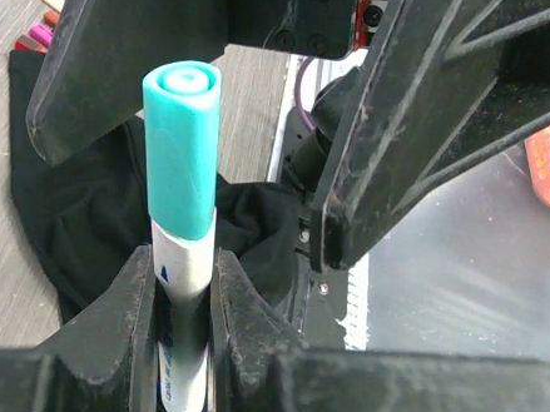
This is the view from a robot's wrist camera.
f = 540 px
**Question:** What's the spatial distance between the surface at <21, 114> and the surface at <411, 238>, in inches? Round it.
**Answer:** About 17 in.

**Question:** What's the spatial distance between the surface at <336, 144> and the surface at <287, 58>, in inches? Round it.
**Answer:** About 26 in.

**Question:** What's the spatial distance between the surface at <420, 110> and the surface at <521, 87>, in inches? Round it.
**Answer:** About 2 in.

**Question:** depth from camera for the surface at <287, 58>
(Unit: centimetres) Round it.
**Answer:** 72 cm.

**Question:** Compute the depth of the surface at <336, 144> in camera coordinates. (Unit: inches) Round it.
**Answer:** Around 3 in.

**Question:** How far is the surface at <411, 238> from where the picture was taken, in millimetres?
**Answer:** That's 644 mm.

